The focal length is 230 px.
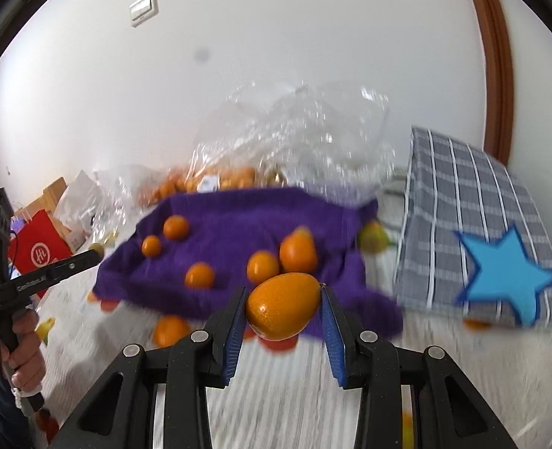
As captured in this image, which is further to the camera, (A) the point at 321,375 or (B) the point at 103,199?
(B) the point at 103,199

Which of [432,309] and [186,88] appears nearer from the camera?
[432,309]

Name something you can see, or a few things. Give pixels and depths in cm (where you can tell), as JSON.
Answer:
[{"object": "red bag", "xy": [39, 248]}, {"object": "oval orange fruit", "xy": [284, 305], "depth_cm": 10.2}, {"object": "towel", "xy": [242, 222], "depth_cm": 34.8}, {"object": "blue star", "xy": [479, 241], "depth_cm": 19.7}]

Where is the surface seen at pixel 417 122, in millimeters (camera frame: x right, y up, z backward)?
(306, 227, -400)

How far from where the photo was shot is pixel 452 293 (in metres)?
0.160

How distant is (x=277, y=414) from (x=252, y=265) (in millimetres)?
146

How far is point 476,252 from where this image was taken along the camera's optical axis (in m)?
0.187

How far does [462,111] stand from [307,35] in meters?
0.376

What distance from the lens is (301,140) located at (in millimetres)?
374

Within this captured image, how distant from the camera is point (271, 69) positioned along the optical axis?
406 millimetres

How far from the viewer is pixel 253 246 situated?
0.297m

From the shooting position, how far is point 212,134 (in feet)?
1.511

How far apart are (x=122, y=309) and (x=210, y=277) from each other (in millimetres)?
144

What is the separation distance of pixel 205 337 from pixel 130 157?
0.711m

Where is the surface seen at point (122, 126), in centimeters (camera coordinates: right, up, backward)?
(-45.6, 29.4, -53.3)

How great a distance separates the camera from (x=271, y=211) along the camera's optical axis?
35.5cm

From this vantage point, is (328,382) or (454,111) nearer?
(328,382)

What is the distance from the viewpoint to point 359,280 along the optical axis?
185mm
